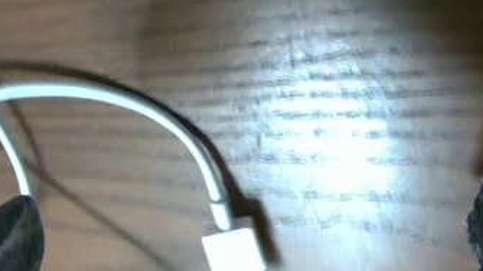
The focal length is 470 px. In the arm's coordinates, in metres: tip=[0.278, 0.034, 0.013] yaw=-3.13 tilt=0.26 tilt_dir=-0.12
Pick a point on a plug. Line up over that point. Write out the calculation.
Plug: at (229, 247)
Going straight down, the gripper lands at: (270, 166)
Gap right in the picture ≈ -0.010 m
Gap up in the picture ≈ -0.026 m
Picture right, in the arm's axes = (cos(yaw), sin(yaw)) = (cos(-3.13), sin(-3.13)) = (-1.000, -0.012)
Picture up, in the arm's axes = (-sin(yaw), cos(yaw)) = (0.012, -1.000)
Move = gap right × picture right + gap up × picture up = -0.010 × (-1.000, -0.012) + (-0.026) × (0.012, -1.000) = (0.010, 0.026) m
New position = tip + move = (0.278, 0.034) + (0.010, 0.026) = (0.288, 0.060) m
Length of the move = √(0.010² + 0.026²) = 0.028 m
Lined up before moving (within 0.02 m)? 0.028 ≥ 0.02, so no
